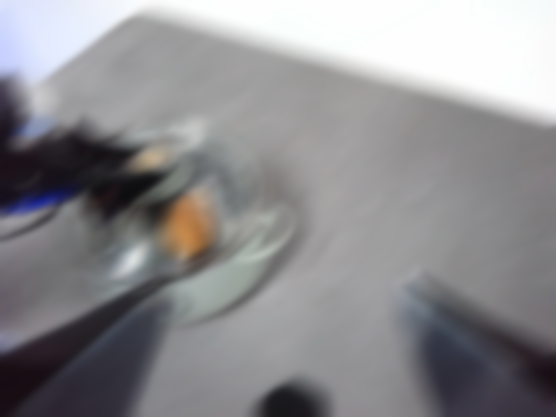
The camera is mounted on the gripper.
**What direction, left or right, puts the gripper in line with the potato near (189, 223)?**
Left.

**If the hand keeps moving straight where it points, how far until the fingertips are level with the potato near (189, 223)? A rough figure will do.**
About 36 cm.

